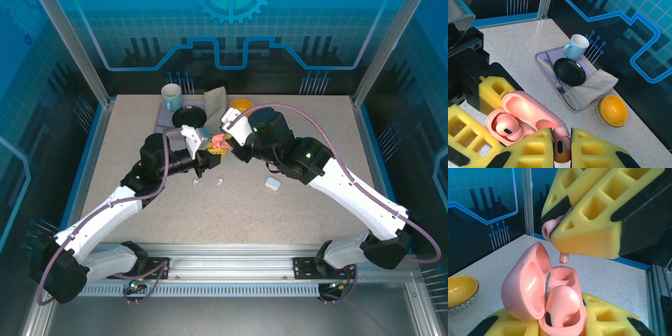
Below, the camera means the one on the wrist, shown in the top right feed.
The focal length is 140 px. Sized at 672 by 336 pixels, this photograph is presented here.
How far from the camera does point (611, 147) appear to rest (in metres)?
0.065

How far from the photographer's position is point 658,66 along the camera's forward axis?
0.486 metres

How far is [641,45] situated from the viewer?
1.644 feet

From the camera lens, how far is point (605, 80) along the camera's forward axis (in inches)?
23.35

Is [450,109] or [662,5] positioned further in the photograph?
[662,5]

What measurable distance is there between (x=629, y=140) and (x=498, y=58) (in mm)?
601

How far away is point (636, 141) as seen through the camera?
53.9 cm

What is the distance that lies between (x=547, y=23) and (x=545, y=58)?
10.83 inches

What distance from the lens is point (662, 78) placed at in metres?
0.492

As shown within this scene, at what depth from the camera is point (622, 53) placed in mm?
566

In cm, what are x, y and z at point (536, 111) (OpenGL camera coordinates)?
(-1.8, -2.0, -10.3)

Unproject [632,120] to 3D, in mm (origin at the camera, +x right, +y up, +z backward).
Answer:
(311, -151, -589)

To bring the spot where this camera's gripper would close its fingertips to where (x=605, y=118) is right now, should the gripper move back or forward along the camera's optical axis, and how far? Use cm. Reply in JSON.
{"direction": "forward", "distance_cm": 36.8}

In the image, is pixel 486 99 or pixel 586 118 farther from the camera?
pixel 586 118

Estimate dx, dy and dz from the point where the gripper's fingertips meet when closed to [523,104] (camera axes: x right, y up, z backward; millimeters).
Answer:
(-30, 20, -12)

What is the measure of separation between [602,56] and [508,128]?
2.026 feet

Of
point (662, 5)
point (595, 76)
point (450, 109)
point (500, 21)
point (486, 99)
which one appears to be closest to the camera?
point (450, 109)

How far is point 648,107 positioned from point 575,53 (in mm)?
388

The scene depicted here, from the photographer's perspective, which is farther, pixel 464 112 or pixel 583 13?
pixel 583 13

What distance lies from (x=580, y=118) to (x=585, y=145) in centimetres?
45.7

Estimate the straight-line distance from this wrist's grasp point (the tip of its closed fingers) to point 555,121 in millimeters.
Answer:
12

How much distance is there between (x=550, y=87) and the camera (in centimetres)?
54.1

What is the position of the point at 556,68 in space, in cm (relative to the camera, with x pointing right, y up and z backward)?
(-1.6, 6.9, -57.1)

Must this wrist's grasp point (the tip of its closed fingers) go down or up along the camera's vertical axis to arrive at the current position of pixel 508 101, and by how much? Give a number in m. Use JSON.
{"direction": "up", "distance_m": 0.022}

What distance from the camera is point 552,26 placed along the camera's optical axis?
76.1 cm

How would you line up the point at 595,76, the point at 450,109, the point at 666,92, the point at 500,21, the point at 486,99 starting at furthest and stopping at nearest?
the point at 500,21 → the point at 595,76 → the point at 666,92 → the point at 486,99 → the point at 450,109

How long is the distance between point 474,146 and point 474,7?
0.685 meters
